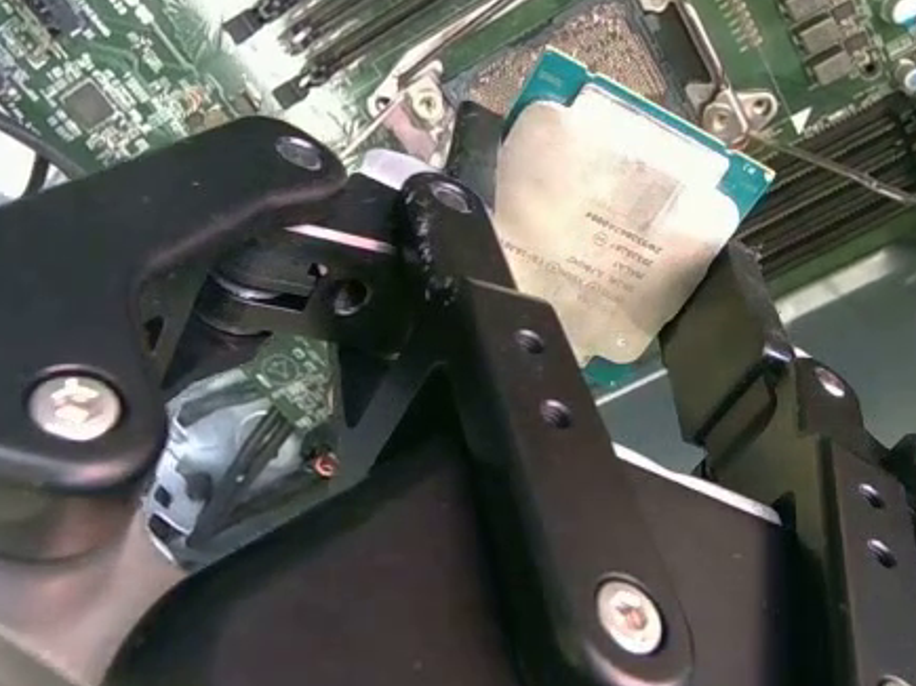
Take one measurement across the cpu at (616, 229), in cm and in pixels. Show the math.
Actual span ≈ 4.1 cm
Opposite edges: (497, 161), (702, 278)
Span in the image = sqrt((702 - 497)^2 + (278 - 161)^2) = 236 px
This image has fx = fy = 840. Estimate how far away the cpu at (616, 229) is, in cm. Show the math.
Depth = focal length * actual span / span in the image = 840 * 4.1 / 236 = 14.6 cm
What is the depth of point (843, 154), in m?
0.251
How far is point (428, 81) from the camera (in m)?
0.235
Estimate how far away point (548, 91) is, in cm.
13.2
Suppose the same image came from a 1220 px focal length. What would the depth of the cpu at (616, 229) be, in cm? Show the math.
Depth = focal length * actual span / span in the image = 1220 * 4.1 / 236 = 21.2 cm
